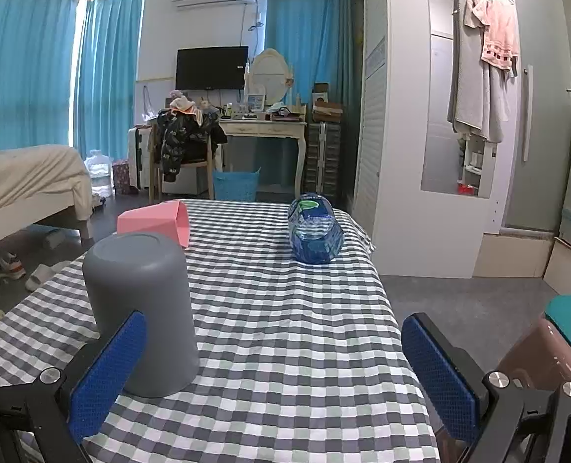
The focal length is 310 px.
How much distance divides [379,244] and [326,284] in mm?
1119

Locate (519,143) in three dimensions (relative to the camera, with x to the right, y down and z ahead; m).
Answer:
(1.196, -0.436, 1.171)

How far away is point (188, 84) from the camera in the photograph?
8.560 feet

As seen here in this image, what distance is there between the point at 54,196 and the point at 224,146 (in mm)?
1679

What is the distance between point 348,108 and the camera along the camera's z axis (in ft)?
8.036

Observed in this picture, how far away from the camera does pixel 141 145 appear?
252.2 cm

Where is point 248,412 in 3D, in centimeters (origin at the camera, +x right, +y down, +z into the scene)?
(-2.3, 11.7, 17.2)

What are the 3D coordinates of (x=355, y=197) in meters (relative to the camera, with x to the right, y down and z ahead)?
(0.483, -0.234, 2.067)

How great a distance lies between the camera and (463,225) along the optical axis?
130.5 centimetres

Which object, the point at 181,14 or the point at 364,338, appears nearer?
the point at 364,338

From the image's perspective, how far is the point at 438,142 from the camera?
47.79 inches

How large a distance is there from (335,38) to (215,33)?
1.146m

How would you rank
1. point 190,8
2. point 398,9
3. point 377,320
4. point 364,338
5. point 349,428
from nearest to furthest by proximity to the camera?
point 349,428 → point 364,338 → point 377,320 → point 398,9 → point 190,8

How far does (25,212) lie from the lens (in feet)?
3.514

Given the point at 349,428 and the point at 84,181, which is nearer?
the point at 349,428

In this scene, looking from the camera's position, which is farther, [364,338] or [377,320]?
[377,320]

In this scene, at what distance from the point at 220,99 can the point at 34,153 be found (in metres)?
1.893

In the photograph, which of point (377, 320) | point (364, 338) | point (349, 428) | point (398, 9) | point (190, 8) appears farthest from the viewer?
point (190, 8)

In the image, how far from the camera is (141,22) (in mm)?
2479

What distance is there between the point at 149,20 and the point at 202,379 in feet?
11.647

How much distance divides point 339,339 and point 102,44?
13.043ft

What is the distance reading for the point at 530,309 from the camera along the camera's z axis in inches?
43.31

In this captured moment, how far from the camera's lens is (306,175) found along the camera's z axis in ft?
8.064
